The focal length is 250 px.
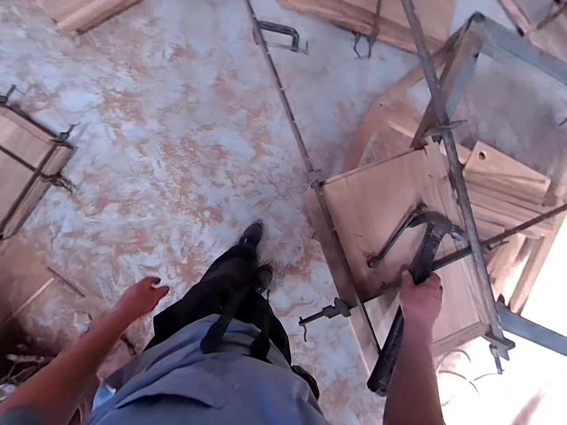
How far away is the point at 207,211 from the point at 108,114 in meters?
0.659

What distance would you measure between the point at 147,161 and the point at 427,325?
1.308m

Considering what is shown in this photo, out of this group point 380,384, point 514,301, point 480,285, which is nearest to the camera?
point 380,384

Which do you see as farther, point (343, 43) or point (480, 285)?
point (343, 43)

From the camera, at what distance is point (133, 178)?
4.027ft

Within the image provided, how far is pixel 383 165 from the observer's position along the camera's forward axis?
0.574m

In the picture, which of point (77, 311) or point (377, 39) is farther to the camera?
point (377, 39)

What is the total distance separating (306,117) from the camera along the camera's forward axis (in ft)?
4.342

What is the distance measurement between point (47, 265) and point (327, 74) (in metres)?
1.703

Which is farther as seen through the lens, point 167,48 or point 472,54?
point 167,48

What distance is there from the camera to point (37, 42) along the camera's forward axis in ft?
3.727

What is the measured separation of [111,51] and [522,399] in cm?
284.0

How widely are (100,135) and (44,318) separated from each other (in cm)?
90.3

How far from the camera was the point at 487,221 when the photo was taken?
125.3cm

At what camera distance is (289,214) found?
1.297m

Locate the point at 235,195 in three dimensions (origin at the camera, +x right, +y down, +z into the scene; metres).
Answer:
(-0.252, -0.091, 1.287)

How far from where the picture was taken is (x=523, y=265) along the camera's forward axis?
1.335 meters

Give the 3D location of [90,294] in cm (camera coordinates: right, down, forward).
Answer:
(-93.2, 39.4, 119.2)

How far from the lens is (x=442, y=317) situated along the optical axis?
628 mm

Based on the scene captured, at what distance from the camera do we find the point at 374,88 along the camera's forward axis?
133.6 centimetres

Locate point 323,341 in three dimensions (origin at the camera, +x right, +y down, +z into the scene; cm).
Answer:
(21.0, 68.6, 131.0)

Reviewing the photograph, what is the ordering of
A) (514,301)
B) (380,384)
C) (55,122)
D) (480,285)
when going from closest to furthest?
(380,384), (480,285), (55,122), (514,301)

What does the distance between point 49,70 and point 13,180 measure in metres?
0.555
